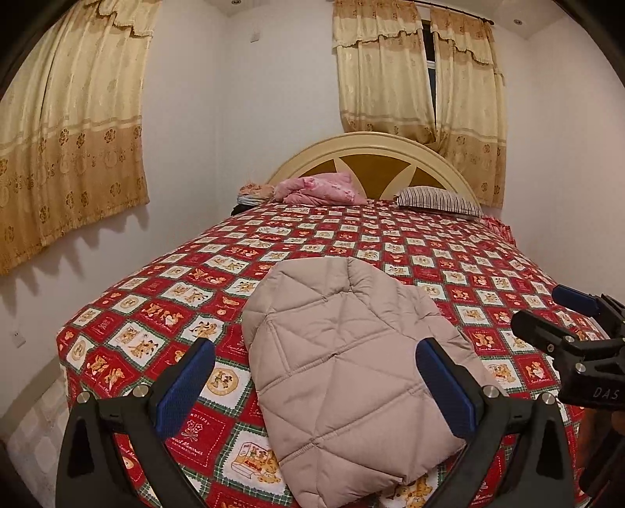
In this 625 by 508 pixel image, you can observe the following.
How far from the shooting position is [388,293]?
33.9cm

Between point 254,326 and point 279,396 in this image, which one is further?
point 254,326

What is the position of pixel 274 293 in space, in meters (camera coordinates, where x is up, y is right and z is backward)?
(-0.034, -0.061, -0.341)

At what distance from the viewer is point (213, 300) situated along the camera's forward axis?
19.79 inches

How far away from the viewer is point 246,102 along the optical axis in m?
1.756

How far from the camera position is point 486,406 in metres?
0.056

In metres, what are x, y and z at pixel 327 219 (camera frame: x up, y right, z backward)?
(0.241, 0.052, -1.147)

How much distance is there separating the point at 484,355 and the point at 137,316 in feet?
2.264

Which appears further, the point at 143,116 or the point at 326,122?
the point at 326,122

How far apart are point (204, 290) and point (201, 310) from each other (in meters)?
0.093

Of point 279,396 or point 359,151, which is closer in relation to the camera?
point 279,396

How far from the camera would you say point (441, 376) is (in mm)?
83

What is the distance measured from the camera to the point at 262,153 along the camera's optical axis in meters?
1.920

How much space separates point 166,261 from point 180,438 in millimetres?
631

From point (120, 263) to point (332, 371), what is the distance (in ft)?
5.176

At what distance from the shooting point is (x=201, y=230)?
2.020 m

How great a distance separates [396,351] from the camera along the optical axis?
0.252 m
